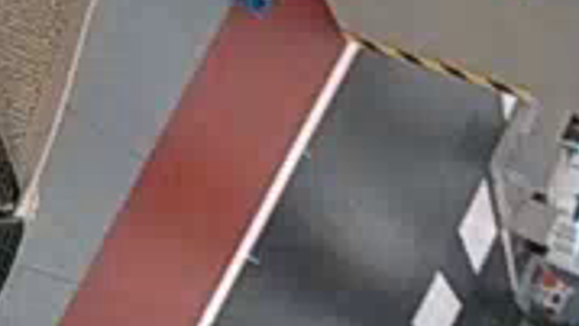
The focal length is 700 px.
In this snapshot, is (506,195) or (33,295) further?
(506,195)

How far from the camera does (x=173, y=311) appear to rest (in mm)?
2595

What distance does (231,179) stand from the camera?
8.589ft

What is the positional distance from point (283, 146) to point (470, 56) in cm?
80.1

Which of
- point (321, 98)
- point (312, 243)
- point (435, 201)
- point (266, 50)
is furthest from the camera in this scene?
point (435, 201)

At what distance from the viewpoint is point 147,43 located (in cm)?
195.1

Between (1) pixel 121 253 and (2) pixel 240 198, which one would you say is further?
(2) pixel 240 198

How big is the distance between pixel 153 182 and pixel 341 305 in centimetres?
236.0

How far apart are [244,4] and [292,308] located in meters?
1.873

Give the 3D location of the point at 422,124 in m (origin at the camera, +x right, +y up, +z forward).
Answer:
(0.793, 0.228, 4.311)

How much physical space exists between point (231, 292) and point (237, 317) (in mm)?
203

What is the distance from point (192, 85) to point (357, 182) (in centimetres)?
171.7

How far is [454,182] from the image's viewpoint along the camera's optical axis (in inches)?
217.68

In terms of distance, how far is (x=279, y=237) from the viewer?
3.173 m

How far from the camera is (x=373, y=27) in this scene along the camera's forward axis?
272.0 centimetres

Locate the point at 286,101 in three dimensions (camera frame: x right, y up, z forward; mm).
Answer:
(-17, 234, 2746)

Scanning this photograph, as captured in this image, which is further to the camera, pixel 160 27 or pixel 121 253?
pixel 121 253

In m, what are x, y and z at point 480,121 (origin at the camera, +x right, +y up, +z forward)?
(1.444, 0.312, 5.456)

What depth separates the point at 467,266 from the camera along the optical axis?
725.2 centimetres

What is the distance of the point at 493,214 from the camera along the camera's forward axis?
7457mm

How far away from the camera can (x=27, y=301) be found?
189.7 centimetres

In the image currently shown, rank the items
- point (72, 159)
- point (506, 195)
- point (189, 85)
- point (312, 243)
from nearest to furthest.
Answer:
point (72, 159), point (189, 85), point (312, 243), point (506, 195)

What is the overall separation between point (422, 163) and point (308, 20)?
216.2 cm
